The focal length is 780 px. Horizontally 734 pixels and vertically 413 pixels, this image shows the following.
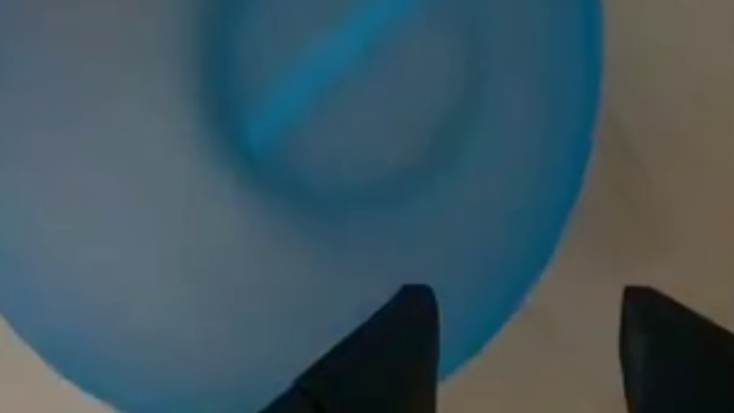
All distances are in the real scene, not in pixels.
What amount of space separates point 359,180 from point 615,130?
0.075m

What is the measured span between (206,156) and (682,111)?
0.457 feet

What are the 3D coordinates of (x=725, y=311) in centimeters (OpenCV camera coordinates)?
(9.2, 2.7, 19.0)

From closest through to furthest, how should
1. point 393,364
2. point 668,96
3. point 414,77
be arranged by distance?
point 393,364 < point 668,96 < point 414,77

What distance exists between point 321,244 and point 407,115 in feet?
0.155

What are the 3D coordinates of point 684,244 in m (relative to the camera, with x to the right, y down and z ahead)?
(0.082, 0.010, 0.192)

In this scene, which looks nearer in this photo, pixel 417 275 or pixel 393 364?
pixel 393 364

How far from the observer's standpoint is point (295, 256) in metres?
0.238

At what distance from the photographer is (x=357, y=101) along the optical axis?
0.226 m

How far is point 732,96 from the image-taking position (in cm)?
18.1

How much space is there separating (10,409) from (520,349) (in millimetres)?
199

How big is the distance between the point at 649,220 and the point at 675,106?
31 mm

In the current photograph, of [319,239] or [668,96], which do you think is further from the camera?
[319,239]

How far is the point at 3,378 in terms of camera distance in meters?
0.306

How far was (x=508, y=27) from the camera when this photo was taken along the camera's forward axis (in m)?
0.202

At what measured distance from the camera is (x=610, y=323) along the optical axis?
0.204 meters

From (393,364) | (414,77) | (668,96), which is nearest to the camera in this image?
(393,364)

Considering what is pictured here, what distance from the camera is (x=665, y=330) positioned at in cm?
8.7

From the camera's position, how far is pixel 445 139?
215mm

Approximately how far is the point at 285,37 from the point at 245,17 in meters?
0.015

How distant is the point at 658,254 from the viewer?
0.195 meters

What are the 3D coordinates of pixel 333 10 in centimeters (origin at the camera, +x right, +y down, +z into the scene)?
(-0.9, -5.6, 22.4)
